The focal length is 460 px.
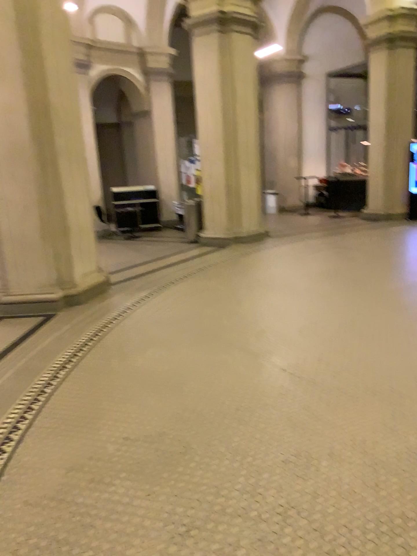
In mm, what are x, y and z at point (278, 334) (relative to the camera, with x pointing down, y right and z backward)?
(555, 624, -4086)

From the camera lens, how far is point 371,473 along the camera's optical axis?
2.25 meters

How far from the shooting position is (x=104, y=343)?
4.15 metres

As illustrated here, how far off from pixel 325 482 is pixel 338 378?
3.72ft

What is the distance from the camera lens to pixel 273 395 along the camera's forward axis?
10.1 ft

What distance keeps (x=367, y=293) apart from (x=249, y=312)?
131 centimetres

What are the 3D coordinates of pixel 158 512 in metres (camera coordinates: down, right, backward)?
(1.10, -0.22, -2.10)

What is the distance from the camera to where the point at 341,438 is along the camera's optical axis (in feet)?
8.34

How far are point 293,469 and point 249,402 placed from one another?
2.35 feet

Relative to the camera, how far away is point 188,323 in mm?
4477

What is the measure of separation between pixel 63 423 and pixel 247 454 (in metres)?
1.20

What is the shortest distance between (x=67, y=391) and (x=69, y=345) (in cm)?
90

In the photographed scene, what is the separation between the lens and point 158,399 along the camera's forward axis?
311cm

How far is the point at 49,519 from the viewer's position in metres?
2.10

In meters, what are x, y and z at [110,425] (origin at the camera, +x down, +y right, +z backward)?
(0.94, -0.59, -2.83)

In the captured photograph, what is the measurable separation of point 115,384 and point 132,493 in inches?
47.7

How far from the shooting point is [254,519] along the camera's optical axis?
6.70 feet

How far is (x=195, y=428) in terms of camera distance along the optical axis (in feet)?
9.02
